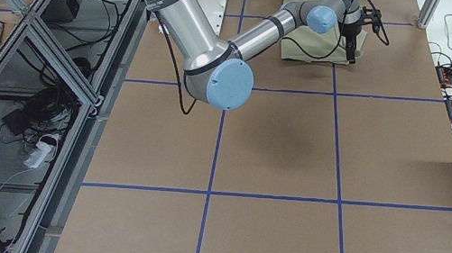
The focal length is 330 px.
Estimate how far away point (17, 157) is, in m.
1.867
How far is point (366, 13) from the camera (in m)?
1.037
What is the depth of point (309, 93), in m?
1.233
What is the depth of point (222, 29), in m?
1.423
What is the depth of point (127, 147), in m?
1.105
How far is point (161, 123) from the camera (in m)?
1.158
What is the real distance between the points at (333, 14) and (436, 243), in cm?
70.5
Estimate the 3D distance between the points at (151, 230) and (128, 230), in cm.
6.4
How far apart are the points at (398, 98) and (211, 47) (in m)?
0.795
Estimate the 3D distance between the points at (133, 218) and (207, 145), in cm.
30.5
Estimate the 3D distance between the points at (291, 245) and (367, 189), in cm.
28.9
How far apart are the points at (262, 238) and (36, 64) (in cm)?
210.6
